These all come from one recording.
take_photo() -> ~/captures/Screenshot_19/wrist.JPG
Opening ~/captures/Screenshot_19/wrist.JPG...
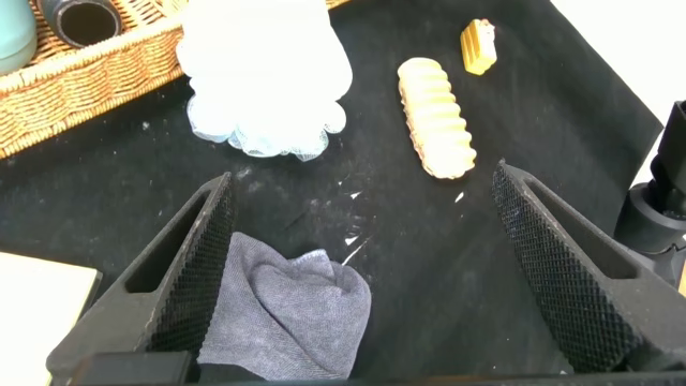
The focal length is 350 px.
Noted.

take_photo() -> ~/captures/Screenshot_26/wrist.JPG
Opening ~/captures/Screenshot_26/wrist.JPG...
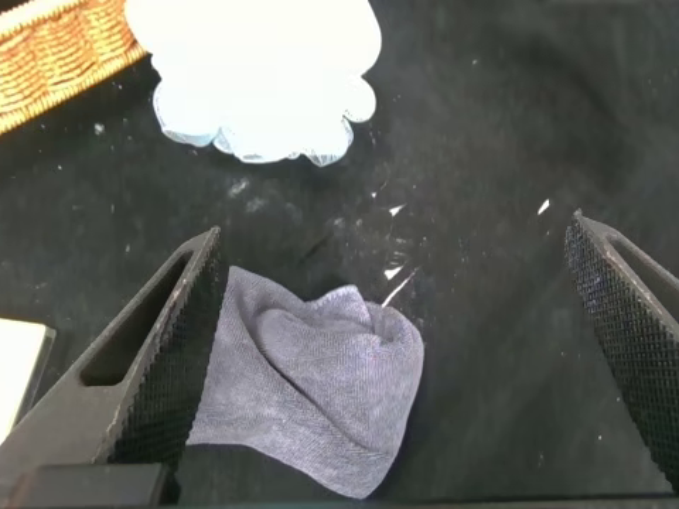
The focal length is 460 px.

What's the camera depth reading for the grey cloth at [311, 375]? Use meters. 0.219 metres
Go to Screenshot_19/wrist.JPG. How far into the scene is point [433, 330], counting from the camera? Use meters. 0.316 metres
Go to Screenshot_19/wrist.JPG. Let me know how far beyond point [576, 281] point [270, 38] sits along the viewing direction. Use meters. 0.177 metres
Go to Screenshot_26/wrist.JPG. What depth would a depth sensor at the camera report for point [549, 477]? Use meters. 0.283 metres
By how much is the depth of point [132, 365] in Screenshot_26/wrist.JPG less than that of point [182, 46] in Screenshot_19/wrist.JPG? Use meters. 0.170 metres
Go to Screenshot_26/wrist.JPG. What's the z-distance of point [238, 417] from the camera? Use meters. 0.216 metres
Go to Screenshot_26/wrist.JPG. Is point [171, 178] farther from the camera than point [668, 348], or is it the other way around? point [171, 178]
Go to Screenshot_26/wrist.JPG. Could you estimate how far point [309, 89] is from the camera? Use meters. 0.251 metres
